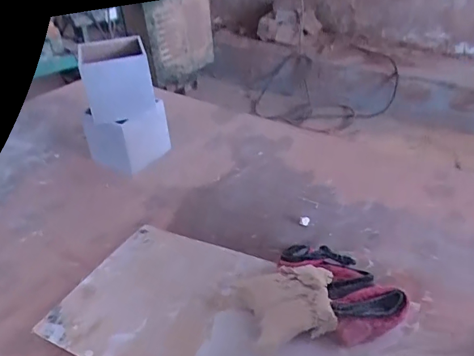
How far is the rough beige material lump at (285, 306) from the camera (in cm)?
53.4
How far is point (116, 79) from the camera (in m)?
0.778
